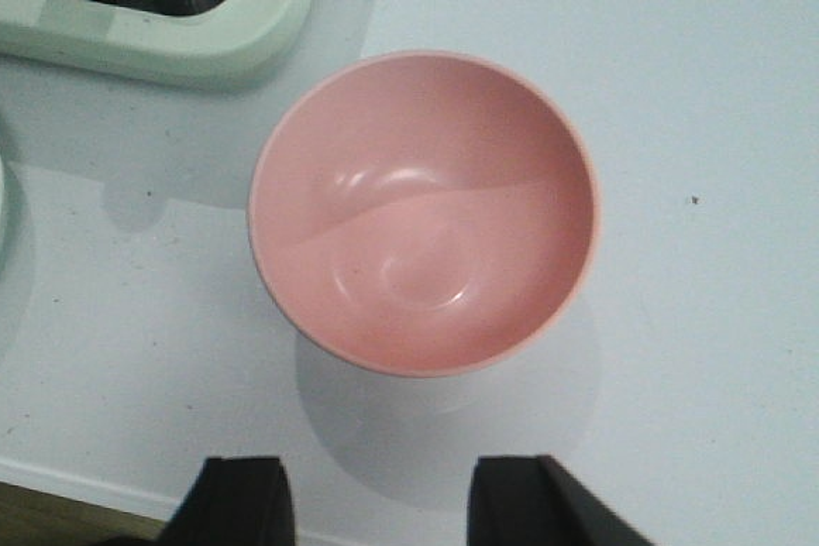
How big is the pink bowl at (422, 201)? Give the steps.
True size ≈ 13.5 cm
Edge pixels: (303, 332), (541, 94)
Apparent size = √((541 - 303)² + (332 - 94)²) = 337 px
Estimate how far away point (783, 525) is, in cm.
28.7
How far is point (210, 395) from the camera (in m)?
0.31
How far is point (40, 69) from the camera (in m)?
0.36
